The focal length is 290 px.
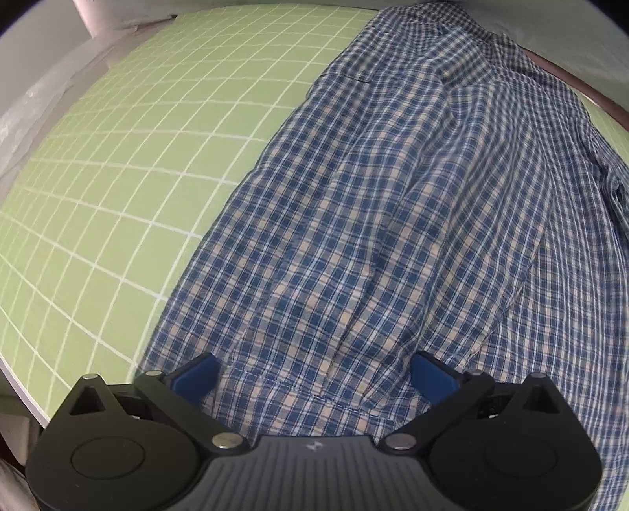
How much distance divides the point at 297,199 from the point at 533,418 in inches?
6.47

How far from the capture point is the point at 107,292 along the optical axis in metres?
0.173

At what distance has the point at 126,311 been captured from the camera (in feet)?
0.550

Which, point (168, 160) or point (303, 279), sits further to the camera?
point (168, 160)

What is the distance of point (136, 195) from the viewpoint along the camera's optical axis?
201 millimetres

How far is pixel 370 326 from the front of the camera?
137mm

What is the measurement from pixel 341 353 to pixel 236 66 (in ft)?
1.074

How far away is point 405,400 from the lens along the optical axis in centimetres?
13.2

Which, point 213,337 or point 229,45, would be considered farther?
point 229,45

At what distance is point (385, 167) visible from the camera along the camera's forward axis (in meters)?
0.156

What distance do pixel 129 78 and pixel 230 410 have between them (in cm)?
46.3

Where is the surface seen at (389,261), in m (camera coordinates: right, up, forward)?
(0.038, 0.010, 0.142)

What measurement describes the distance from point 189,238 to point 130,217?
0.215 ft

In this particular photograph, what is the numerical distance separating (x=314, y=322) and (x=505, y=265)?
12.0 cm

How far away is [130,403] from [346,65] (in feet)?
0.904

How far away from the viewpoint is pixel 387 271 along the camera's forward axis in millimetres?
142

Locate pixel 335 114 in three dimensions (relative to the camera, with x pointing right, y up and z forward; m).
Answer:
(0.016, 0.123, 0.189)

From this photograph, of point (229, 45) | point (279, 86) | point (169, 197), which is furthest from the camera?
point (229, 45)

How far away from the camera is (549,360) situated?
13.5 cm

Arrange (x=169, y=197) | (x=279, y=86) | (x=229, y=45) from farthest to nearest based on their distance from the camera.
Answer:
1. (x=229, y=45)
2. (x=279, y=86)
3. (x=169, y=197)

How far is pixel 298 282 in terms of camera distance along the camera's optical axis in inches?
5.92

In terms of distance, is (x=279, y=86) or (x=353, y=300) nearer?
(x=353, y=300)

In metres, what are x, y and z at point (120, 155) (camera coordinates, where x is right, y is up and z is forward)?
(-0.190, 0.125, 0.223)
